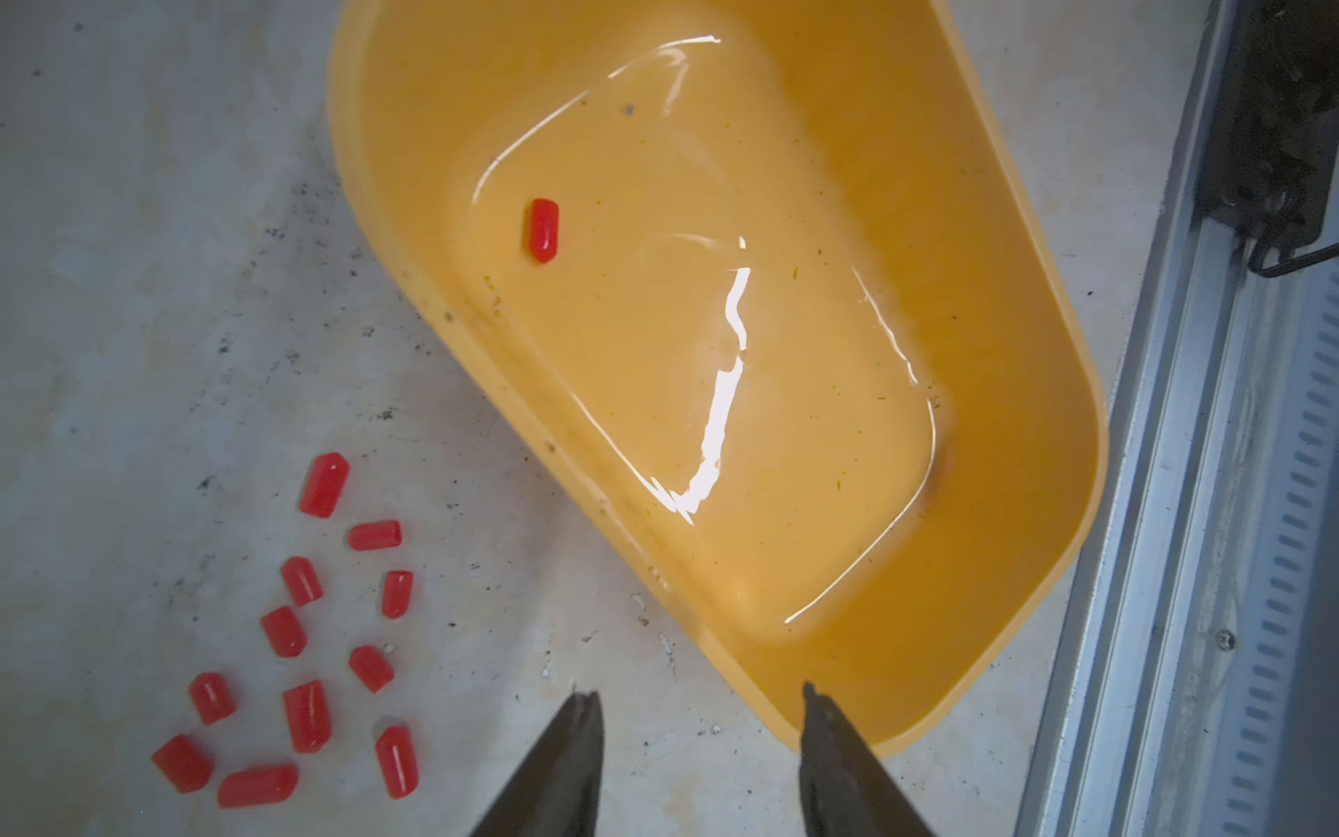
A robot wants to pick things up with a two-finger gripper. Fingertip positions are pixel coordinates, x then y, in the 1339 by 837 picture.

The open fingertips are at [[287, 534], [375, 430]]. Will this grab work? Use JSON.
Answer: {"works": true}

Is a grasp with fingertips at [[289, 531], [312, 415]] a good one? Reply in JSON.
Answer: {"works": false, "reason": "slips"}

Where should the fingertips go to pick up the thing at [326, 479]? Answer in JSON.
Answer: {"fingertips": [[289, 469], [375, 495]]}

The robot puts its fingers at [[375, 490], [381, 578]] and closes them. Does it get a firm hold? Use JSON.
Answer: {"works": true}

